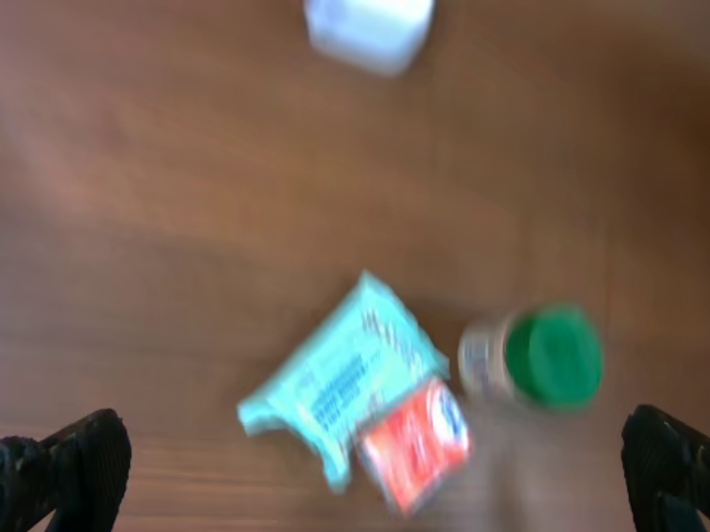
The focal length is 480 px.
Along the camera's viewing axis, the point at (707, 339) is 0.488 metres out.
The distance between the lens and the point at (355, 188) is 0.377 metres.
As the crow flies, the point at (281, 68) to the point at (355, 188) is 0.112 metres.
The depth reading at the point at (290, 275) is 0.340 metres.
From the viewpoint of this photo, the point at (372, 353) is 0.315 metres away.
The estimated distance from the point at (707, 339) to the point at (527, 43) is 0.370 metres.
